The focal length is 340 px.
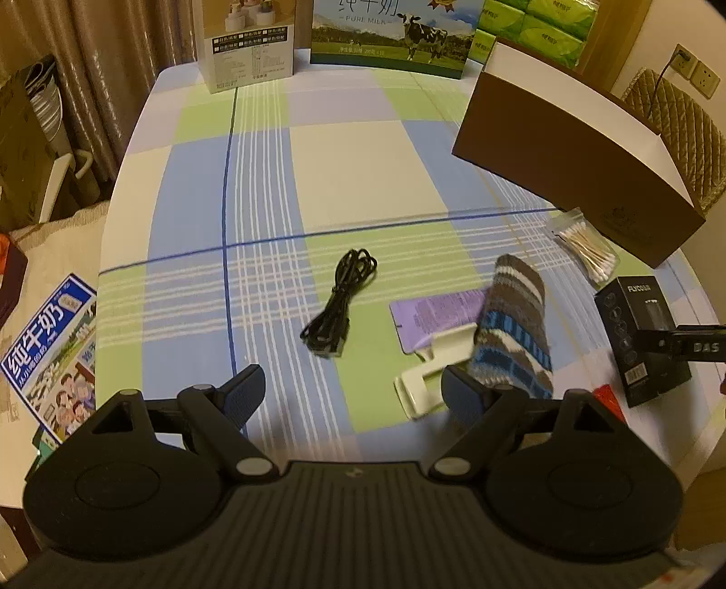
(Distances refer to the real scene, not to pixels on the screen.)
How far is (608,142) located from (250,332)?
0.395m

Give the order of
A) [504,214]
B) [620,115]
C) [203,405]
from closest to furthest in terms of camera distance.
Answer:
1. [203,405]
2. [504,214]
3. [620,115]

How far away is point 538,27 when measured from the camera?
0.437 metres

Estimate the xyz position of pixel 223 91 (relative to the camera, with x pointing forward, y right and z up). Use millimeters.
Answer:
(410, -193, 291)

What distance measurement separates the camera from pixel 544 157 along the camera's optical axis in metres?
0.318

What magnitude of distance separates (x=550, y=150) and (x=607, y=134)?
28.0cm

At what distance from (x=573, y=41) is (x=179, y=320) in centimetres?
77.2

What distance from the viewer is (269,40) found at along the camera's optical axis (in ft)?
1.223

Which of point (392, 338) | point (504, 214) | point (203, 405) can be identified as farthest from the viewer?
point (504, 214)

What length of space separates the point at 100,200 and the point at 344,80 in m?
1.380

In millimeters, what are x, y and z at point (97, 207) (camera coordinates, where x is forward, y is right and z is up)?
(622, -616, 193)

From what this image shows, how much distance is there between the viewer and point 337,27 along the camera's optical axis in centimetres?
42.0

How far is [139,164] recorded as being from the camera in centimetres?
31.9

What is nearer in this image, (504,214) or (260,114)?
(504,214)

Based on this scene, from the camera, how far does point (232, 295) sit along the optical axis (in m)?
0.256

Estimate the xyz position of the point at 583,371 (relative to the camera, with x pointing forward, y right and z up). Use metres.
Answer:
(0.249, 0.208, -0.076)

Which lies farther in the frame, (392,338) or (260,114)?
(260,114)

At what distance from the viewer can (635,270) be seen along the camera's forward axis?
1.071 feet

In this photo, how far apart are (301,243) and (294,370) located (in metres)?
0.113

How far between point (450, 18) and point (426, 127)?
233 mm

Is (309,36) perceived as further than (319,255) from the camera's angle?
Yes

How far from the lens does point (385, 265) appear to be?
0.944ft

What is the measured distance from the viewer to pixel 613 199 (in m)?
0.304
